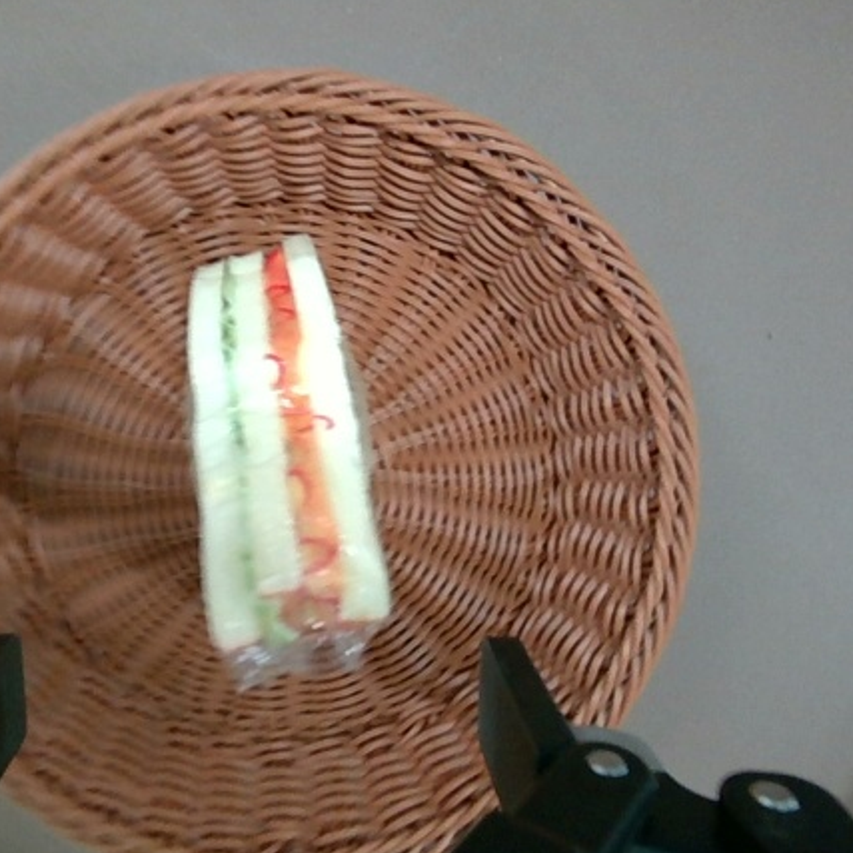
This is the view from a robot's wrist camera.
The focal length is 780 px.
is the sandwich wedge located at column 280, row 464 over 10cm wide
Answer in JSON.
Answer: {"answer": false}
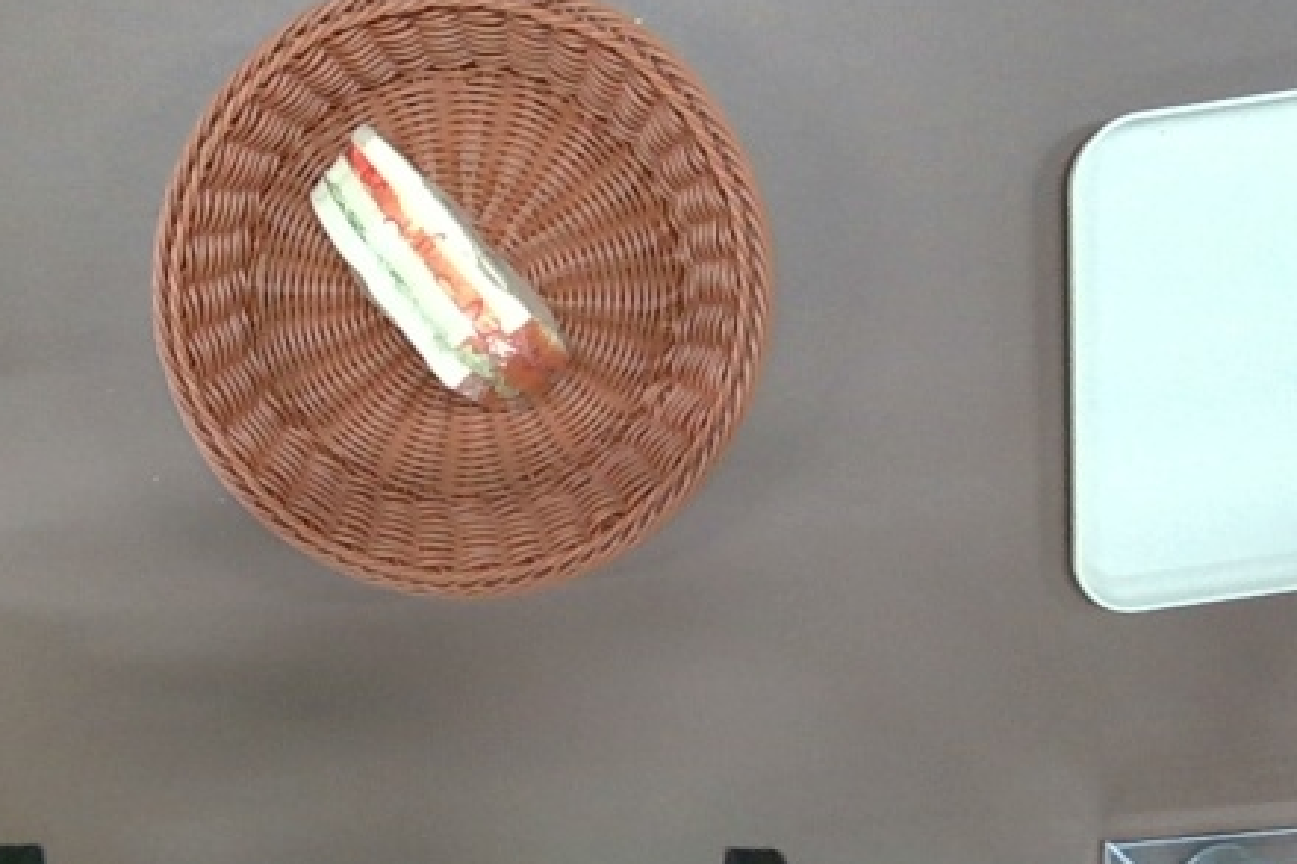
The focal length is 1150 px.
is the sandwich located at column 434, row 263 over 4cm wide
Answer in JSON.
Answer: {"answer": true}
